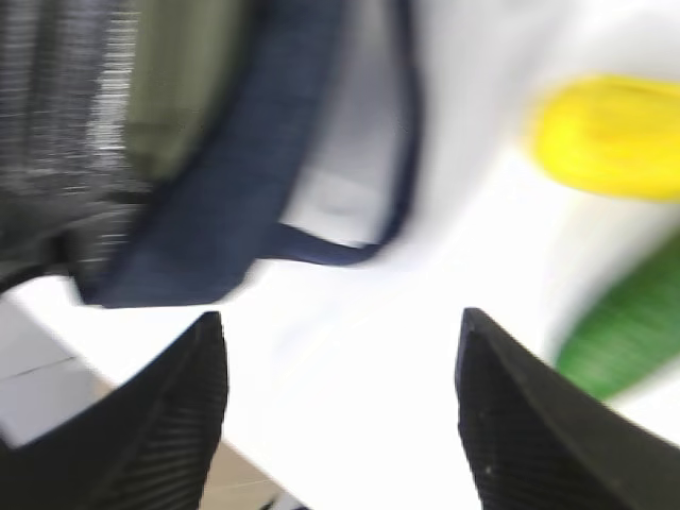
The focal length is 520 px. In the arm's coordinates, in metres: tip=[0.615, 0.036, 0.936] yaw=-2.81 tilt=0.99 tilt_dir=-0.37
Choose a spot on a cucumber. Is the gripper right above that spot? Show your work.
Cucumber: pixel (627, 320)
Going straight down, the gripper lands at: (609, 327)
Error right in the image ~ 0.007 m
Error up in the image ~ 0.003 m
Image right, in the arm's axes = (cos(yaw), sin(yaw)) = (cos(-2.81), sin(-2.81)) = (-0.946, -0.326)
Image up, in the arm's axes = (-sin(yaw), cos(yaw)) = (0.326, -0.946)
Move = error right * image right + error up * image up = 0.007 * (-0.946, -0.326) + 0.003 * (0.326, -0.946) = (-0.006, -0.005) m
Goal = tip + move = (0.615, 0.036) + (-0.006, -0.005) = (0.609, 0.031) m
Distance to move = sqrt((-0.006)**2 + (-0.005)**2) = 0.008 m
Lined up (within 0.02 m)? 0.008 < 0.02, so yes
